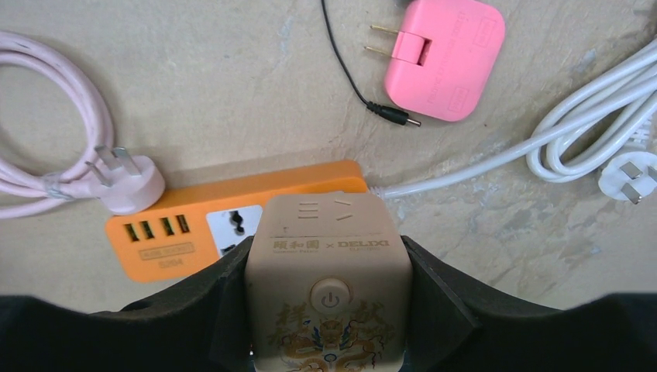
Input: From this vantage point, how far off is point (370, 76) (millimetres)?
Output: about 208 mm
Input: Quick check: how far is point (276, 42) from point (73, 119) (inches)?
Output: about 5.3 in
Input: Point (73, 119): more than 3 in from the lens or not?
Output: yep
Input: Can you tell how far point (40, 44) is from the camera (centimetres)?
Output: about 18.1 cm
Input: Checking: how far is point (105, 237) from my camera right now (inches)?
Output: about 9.2 in
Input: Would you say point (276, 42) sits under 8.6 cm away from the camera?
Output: nope
